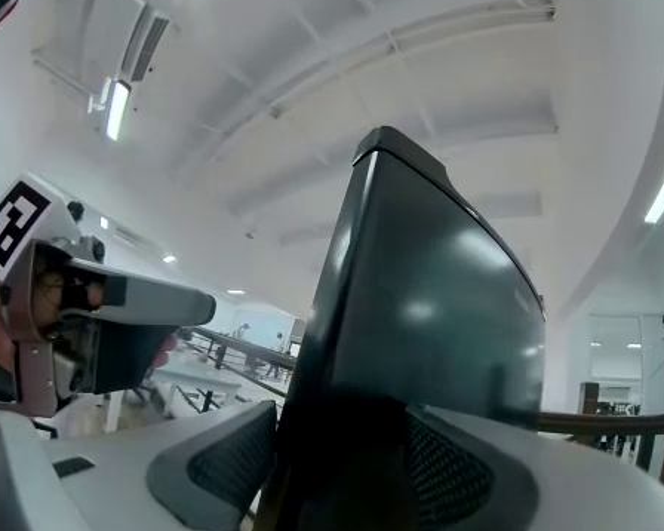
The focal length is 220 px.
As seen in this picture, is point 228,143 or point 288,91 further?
point 228,143

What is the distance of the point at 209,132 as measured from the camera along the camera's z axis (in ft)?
9.518

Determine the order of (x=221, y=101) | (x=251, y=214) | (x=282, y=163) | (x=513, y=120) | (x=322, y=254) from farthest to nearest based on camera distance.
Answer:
(x=322, y=254) > (x=251, y=214) > (x=282, y=163) > (x=221, y=101) > (x=513, y=120)

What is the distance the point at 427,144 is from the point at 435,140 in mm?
105

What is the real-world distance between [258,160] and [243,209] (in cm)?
162.1

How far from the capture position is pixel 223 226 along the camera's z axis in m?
5.065

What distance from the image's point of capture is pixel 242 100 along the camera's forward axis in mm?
2373

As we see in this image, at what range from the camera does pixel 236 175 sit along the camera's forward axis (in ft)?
12.686

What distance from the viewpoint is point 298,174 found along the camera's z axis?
362.3 centimetres

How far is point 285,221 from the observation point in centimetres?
505.4

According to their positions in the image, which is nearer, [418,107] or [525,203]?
[418,107]

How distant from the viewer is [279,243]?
19.654 ft

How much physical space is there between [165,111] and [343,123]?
2660 mm

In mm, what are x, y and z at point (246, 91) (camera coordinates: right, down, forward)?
(-1011, -2101, 2263)

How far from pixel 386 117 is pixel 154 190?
4.787 metres

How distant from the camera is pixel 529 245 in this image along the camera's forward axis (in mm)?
3383

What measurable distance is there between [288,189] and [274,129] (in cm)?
115.2

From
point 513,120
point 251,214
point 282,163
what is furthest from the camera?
point 251,214

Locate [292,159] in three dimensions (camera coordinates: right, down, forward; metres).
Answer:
(-0.615, -1.675, 3.366)

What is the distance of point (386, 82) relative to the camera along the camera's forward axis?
203.0cm

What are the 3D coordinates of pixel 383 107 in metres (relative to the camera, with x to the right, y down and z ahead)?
(0.579, -1.846, 2.314)

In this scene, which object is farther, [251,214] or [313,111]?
[251,214]

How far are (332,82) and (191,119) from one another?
2.159 meters
